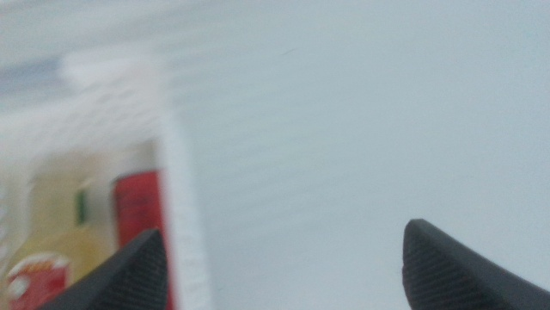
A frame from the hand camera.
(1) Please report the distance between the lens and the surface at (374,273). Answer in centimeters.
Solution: Roughly 33.4 cm.
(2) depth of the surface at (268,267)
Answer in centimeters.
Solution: Roughly 33.8 cm.
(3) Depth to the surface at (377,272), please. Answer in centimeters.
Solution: Roughly 33.4 cm.
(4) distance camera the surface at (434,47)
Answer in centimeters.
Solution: Roughly 38.1 cm.
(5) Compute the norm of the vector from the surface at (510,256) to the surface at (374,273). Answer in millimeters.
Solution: Roughly 116 mm.
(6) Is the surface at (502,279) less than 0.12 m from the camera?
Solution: Yes.
